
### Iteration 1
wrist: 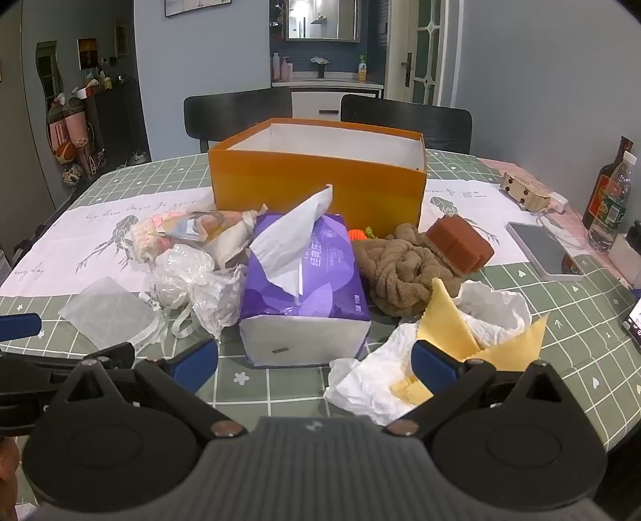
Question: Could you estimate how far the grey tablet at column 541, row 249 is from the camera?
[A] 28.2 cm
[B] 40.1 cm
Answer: [B]

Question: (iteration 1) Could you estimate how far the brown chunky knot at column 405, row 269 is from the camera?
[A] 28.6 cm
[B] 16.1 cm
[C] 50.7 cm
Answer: [A]

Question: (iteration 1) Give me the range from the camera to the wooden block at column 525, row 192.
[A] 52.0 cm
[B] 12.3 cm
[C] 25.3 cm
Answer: [A]


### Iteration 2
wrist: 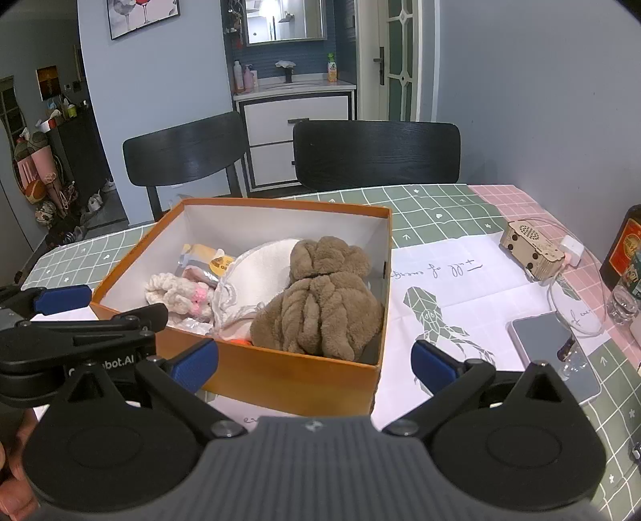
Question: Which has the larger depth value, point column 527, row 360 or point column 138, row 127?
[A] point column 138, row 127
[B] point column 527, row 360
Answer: [A]

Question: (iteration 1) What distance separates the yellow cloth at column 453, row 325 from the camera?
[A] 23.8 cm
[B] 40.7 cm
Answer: [A]

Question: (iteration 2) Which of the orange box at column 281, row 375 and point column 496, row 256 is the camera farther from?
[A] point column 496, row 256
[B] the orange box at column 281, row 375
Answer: [A]

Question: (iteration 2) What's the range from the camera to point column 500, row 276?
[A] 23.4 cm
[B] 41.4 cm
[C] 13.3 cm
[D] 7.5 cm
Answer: [B]

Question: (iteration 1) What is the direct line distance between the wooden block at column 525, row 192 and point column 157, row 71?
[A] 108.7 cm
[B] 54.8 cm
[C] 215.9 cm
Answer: [C]

